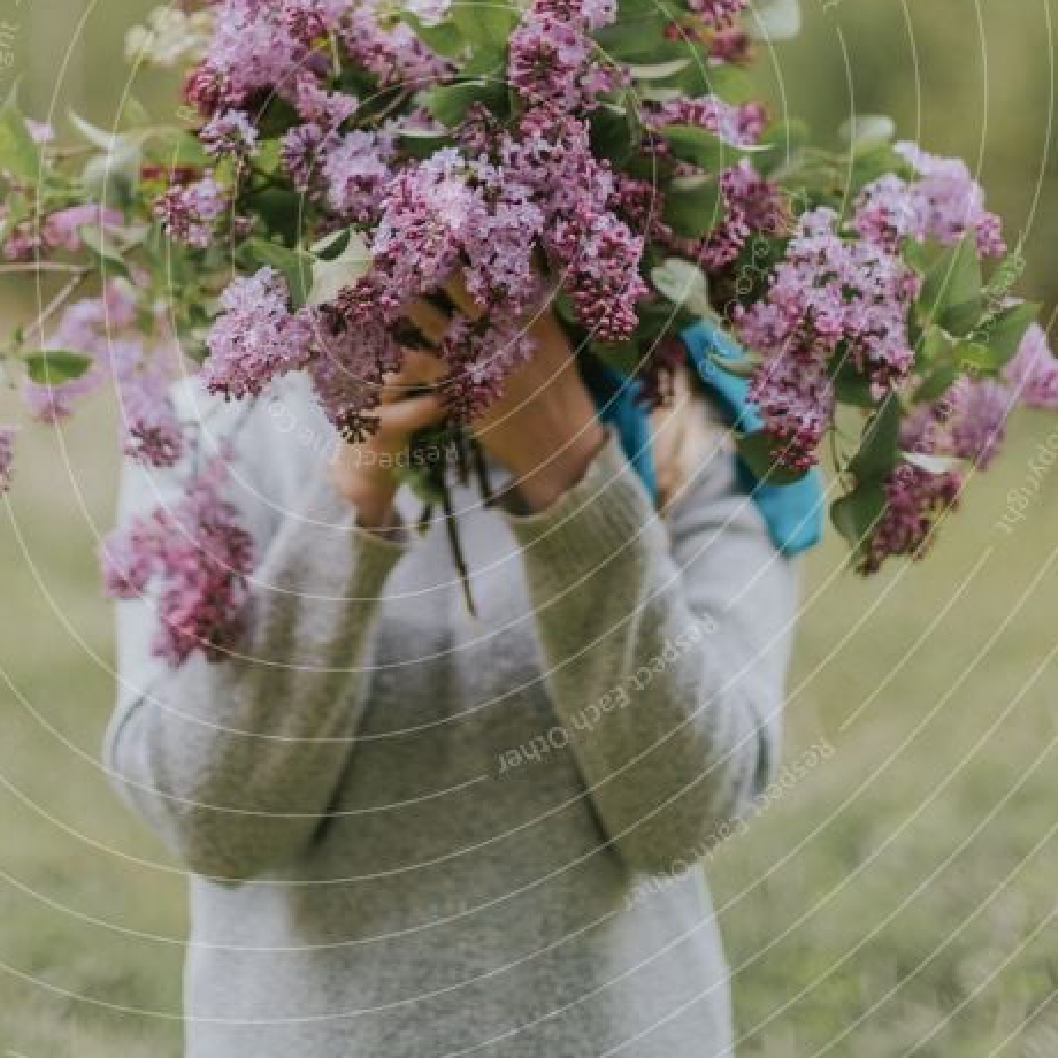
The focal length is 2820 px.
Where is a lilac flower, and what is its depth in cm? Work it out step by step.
Pixel: (824, 325)
Opposite edges: (783, 449), (856, 238)
Apparent span = sqrt((856 - 783)^2 + (449 - 238)^2) = 223 px
Real span: about 12.8 cm
Distance from the camera = focal length * real span / apparent span = 2820 * 12.8 / 223 = 161.9 cm
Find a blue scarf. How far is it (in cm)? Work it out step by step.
Pixel: (739, 410)
Opposite edges: (583, 355), (822, 527)
Apparent span = sqrt((822 - 583)^2 + (527 - 355)^2) = 294 px
Real span: about 18.8 cm
Distance from the camera = focal length * real span / apparent span = 2820 * 18.8 / 294 = 180.3 cm
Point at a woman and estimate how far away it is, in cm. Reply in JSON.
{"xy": [465, 776], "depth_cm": 184.7}
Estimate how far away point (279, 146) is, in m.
1.584
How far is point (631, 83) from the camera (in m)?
1.605
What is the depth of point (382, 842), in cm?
183.7
